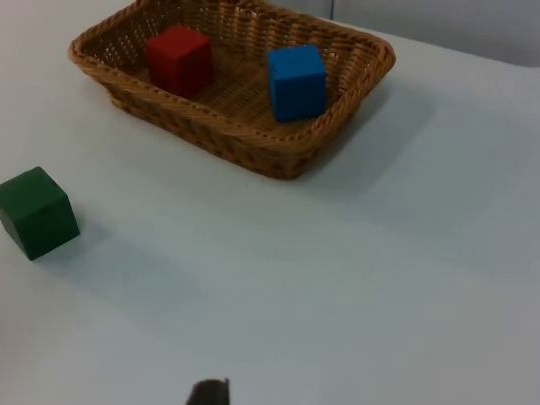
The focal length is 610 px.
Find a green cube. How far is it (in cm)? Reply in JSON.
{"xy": [35, 212], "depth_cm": 49.4}
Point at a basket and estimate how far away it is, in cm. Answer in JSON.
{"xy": [244, 140], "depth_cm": 53.0}
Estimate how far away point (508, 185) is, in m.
0.559
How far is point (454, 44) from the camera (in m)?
0.737
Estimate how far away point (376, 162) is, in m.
0.586
